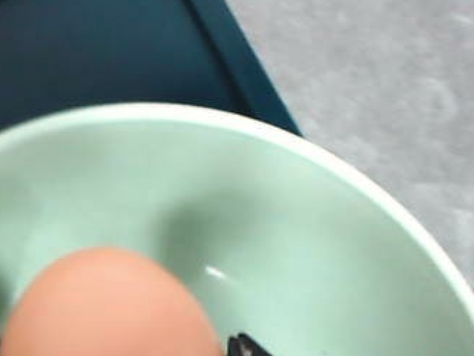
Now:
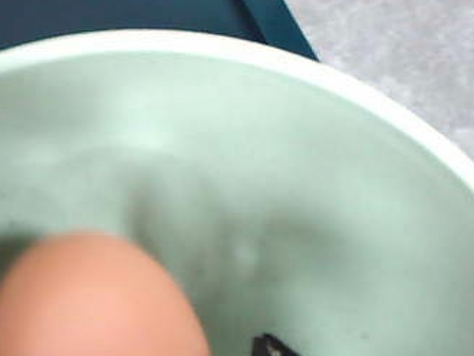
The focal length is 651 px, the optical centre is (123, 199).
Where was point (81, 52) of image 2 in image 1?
[92, 123]
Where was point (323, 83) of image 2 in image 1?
[290, 151]
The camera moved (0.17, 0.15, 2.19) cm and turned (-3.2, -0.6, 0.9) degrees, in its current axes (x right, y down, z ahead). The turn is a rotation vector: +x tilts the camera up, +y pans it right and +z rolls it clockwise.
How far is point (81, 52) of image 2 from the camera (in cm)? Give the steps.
Match in image 1: (92, 123)
Lens distortion: small
With the camera's turn undone = (92, 123) rotated by (3.2, 0.6, -0.9) degrees = (97, 86)
Disparity in y = 86 − 52 = 34 px
Pixels from centre = 86 − 199 = -113 px
Depth = (focal length × move down − pixels from centre × move ahead) ÷ disparity = (651 × 0.15 − (-113) × 2.19) ÷ 34 = (97.65 − (-247.47)) ÷ 34 = 345.12 ÷ 34 = 10.2 cm
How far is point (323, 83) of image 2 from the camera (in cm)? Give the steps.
Match in image 1: (290, 151)
Lens distortion: small
With the camera's turn undone = (290, 151) rotated by (3.2, 0.6, -0.9) degrees = (297, 111)
Disparity in y = 111 − 83 = 28 px
Pixels from centre = 111 − 199 = -88 px
Depth = (focal length × move down − pixels from centre × move ahead) ÷ disparity = (651 × 0.15 − (-88) × 2.19) ÷ 28 = (97.65 − (-192.72)) ÷ 28 = 290.37 ÷ 28 = 10.4 cm
